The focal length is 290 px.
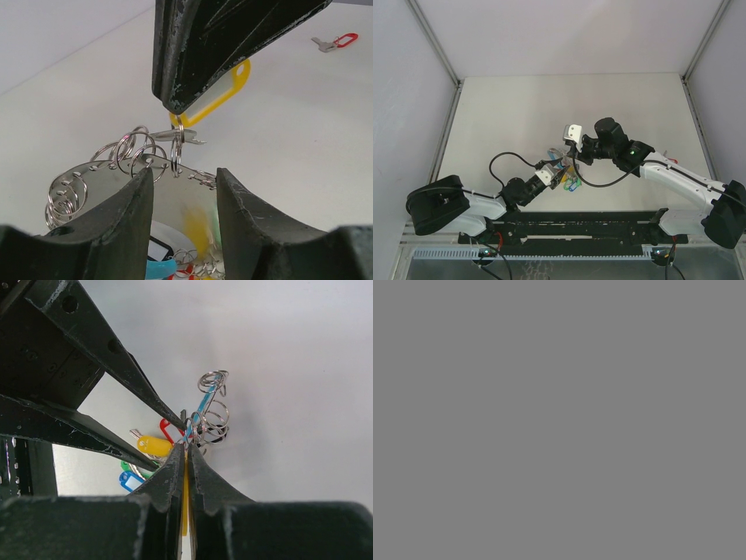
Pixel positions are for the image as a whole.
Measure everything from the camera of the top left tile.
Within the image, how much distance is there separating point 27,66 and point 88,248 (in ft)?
2.12

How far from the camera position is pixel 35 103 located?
1.741ft

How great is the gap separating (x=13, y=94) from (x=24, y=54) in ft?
0.28

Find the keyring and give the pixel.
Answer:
(175, 155)

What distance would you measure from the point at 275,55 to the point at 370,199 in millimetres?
291

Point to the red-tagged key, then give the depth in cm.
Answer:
(336, 42), 48.1 cm

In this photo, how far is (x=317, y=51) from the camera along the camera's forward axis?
0.47 metres

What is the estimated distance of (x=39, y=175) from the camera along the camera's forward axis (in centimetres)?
39.4

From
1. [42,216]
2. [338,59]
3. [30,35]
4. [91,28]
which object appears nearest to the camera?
[42,216]

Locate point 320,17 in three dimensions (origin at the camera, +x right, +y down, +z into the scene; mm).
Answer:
(256, -233, 557)

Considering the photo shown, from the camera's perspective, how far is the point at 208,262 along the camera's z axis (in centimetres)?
25.9

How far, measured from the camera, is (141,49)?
60.8cm

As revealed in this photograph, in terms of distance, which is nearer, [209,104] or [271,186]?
[209,104]

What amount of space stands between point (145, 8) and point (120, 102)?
0.39 metres

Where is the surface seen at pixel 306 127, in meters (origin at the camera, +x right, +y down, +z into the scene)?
(0.148, -0.016, 0.360)

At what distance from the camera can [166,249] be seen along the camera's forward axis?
0.920 feet

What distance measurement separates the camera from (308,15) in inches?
4.42

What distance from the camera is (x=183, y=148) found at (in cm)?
37.6

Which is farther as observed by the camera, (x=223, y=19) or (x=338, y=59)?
(x=338, y=59)
